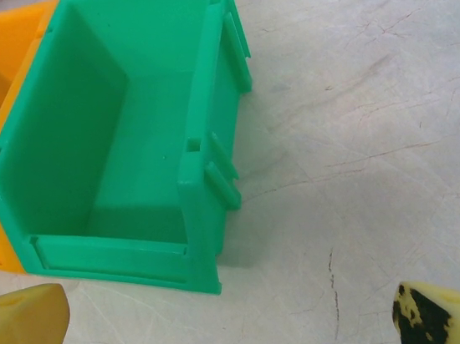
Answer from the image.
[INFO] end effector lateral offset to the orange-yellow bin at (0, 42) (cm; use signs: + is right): -17.9
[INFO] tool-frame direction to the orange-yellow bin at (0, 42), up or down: up
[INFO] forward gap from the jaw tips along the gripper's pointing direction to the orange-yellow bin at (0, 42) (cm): 20.7
